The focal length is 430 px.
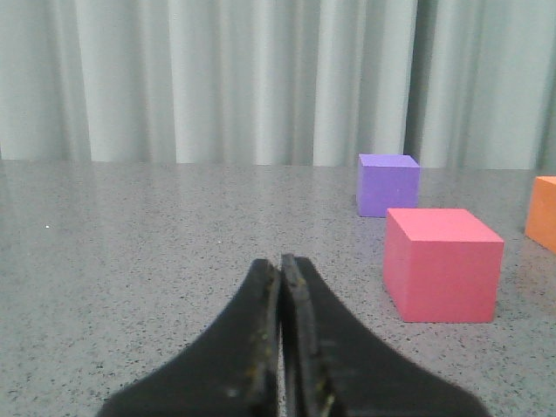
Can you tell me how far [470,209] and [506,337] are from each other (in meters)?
0.26

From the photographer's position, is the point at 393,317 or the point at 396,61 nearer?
the point at 393,317

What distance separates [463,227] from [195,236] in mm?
248

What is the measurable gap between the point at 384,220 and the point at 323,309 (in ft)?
1.32

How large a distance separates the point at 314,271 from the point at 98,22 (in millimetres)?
686

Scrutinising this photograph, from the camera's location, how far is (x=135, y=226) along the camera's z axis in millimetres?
454

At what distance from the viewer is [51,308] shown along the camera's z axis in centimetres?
30.9

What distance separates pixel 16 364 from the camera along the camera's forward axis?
255 millimetres

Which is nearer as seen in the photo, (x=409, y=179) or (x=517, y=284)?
(x=517, y=284)

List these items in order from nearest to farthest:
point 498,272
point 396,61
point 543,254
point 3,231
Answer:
point 498,272
point 543,254
point 3,231
point 396,61

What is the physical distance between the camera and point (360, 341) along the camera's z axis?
0.08 metres

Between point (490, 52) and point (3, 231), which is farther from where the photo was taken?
point (490, 52)

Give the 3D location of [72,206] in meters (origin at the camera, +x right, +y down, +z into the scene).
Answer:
(-0.244, -0.003, 0.512)

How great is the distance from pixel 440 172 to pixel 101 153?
553 millimetres

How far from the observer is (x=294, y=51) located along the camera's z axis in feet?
2.22

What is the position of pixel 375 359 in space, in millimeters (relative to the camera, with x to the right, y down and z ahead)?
(16, 24, 71)

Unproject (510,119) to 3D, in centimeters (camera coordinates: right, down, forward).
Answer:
(37.1, -14.2, 68.3)

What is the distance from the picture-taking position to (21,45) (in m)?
0.67

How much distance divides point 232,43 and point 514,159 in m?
0.49

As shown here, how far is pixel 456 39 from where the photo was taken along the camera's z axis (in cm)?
64.4

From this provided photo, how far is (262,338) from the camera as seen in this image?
7.8cm

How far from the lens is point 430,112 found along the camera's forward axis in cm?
68.2

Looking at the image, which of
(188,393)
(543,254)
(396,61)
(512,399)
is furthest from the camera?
(396,61)
